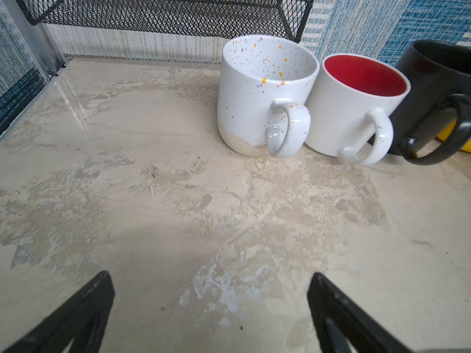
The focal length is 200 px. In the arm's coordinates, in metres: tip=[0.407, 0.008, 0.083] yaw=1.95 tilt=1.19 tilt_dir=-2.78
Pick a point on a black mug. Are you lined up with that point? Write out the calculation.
Black mug: at (444, 91)
Spot straight below the gripper: (207, 310)
Error right in the picture ≈ 0.224 m
Error up in the picture ≈ 0.152 m
Picture right, in the arm's axes = (cos(yaw), sin(yaw)) = (cos(1.95), sin(1.95)) = (-0.370, 0.929)
Picture up, in the arm's axes = (-sin(yaw), cos(yaw)) = (-0.929, -0.370)
Move = error right × picture right + error up × picture up = 0.224 × (-0.370, 0.929) + 0.152 × (-0.929, -0.370) = (-0.224, 0.152) m
New position = tip + move = (0.407, 0.008) + (-0.224, 0.152) = (0.183, 0.160) m
Length of the move = √((-0.224)² + 0.152²) = 0.271 m
Lined up (within 0.02 m)? 0.271 ≥ 0.02, so no
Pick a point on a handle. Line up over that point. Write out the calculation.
Handle: at (376, 116)
Spot straight below the gripper: (207, 310)
Error right in the picture ≈ 0.151 m
Error up in the picture ≈ 0.127 m
Picture right, in the arm's axes = (cos(yaw), sin(yaw)) = (cos(1.95), sin(1.95)) = (-0.370, 0.929)
Picture up, in the arm's axes = (-sin(yaw), cos(yaw)) = (-0.929, -0.370)
Move = error right × picture right + error up × picture up = 0.151 × (-0.370, 0.929) + 0.127 × (-0.929, -0.370) = (-0.174, 0.093) m
New position = tip + move = (0.407, 0.008) + (-0.174, 0.093) = (0.233, 0.101) m
Length of the move = √((-0.174)² + 0.093²) = 0.197 m
Lined up before moving (within 0.02 m)? 0.197 ≥ 0.02, so no
